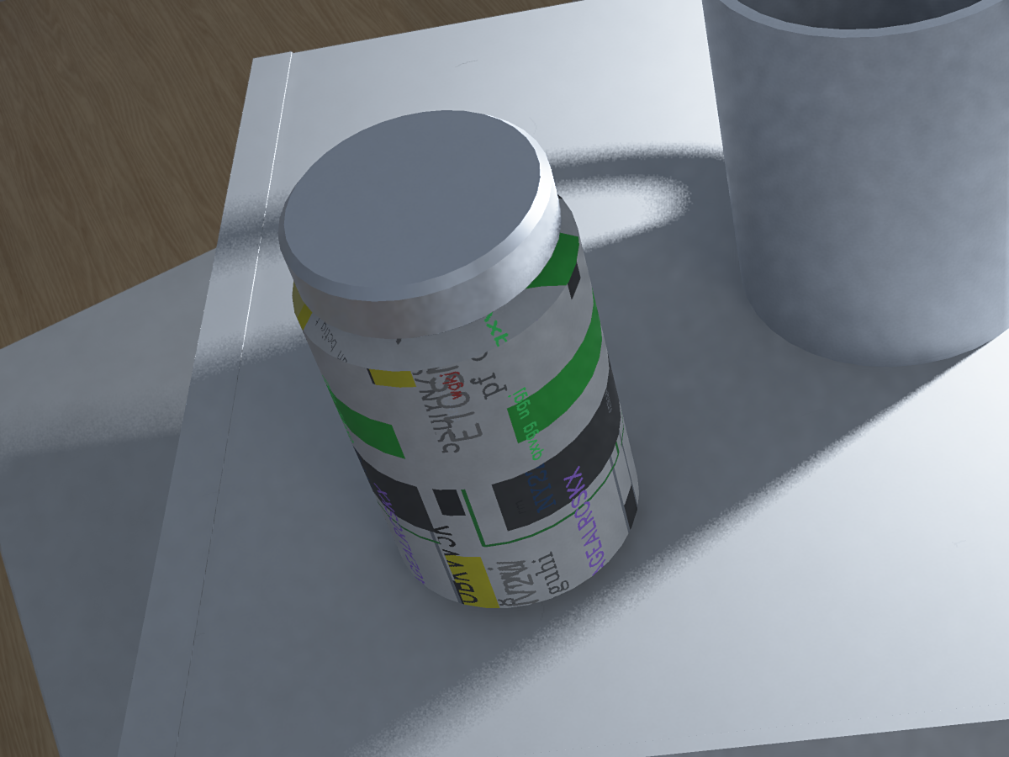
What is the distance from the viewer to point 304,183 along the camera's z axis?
1.117 feet

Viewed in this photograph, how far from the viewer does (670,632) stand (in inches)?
14.83

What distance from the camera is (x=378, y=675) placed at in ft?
1.27

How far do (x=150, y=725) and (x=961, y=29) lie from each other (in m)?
0.26

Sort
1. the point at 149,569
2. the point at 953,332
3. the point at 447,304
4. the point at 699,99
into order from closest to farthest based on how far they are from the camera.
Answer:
the point at 447,304, the point at 953,332, the point at 699,99, the point at 149,569

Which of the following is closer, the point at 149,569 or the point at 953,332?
the point at 953,332

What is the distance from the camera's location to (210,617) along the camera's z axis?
410mm

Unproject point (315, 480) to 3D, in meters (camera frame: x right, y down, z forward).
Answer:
(-0.053, 0.029, 0.435)

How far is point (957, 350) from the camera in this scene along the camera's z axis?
1.362 ft

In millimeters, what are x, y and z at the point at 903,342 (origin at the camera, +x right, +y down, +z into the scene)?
(106, -9, 411)

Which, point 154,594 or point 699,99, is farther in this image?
point 699,99

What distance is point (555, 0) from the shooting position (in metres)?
2.69

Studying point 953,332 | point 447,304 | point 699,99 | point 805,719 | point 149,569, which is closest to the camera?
point 447,304

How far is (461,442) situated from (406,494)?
0.03 metres

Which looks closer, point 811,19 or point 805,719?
point 805,719

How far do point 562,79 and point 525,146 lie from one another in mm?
212

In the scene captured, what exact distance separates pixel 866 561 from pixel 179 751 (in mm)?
175

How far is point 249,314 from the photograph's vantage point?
48.9 cm

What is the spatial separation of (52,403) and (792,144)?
0.91 m

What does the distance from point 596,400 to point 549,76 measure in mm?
214

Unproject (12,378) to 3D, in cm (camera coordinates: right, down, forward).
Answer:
(-38.3, 0.0, 120.8)

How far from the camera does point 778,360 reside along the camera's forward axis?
0.43m

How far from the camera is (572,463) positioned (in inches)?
14.07
